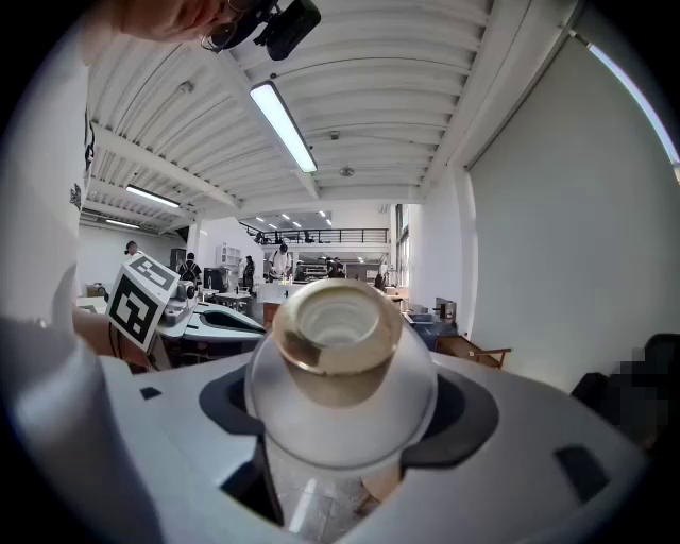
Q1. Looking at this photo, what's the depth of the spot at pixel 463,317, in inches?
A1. The camera is 57.4 inches from the spot at pixel 463,317.

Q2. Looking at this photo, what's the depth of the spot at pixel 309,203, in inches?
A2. The camera is 118.0 inches from the spot at pixel 309,203.

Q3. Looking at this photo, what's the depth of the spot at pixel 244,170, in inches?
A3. The camera is 86.1 inches from the spot at pixel 244,170.

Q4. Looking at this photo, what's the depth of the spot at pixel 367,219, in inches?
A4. The camera is 244.9 inches from the spot at pixel 367,219.

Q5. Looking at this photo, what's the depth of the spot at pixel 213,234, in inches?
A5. The camera is 162.9 inches from the spot at pixel 213,234.

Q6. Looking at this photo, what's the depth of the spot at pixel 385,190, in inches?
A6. The camera is 107.8 inches from the spot at pixel 385,190.

